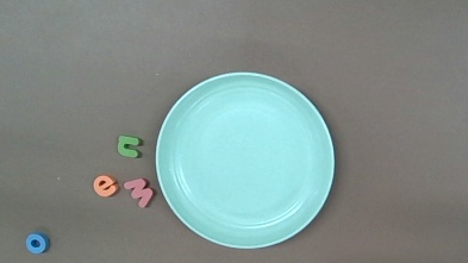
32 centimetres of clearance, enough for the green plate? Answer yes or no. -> yes
